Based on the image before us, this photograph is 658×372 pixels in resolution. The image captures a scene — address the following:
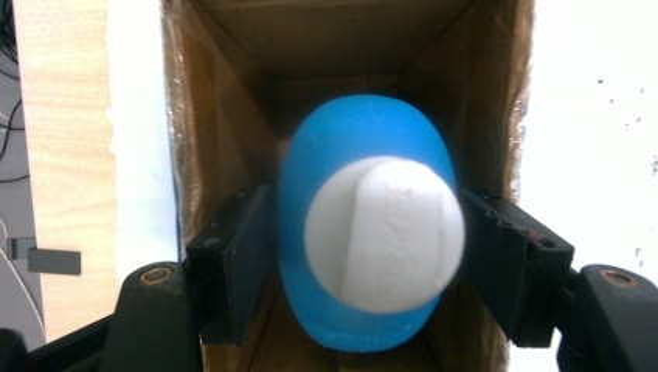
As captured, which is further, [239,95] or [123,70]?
[123,70]

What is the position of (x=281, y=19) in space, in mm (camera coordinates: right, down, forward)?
(-16, -58, 117)

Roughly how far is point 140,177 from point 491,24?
0.838 ft

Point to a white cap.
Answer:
[365, 192]

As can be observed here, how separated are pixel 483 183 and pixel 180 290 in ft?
0.263

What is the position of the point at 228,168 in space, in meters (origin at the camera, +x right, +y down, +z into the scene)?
(-0.034, -0.006, 0.117)

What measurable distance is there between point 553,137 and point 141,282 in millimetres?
288

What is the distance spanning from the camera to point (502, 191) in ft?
0.271

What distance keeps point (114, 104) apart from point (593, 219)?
383 millimetres

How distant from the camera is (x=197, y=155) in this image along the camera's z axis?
9.9 centimetres

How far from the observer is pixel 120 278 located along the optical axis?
0.903 ft

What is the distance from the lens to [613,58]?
0.248m

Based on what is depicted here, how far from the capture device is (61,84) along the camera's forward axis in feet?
0.857

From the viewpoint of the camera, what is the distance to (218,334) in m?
0.070

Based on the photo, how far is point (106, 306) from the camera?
279 mm

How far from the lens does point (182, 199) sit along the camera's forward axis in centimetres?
9.4

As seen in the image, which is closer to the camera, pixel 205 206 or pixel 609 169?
pixel 205 206

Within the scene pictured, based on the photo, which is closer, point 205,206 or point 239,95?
point 205,206
